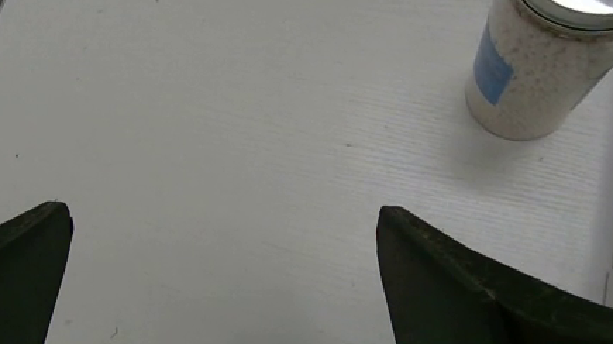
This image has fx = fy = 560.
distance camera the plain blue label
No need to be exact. 265 millimetres
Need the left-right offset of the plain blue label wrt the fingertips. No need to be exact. Right: 127 millimetres
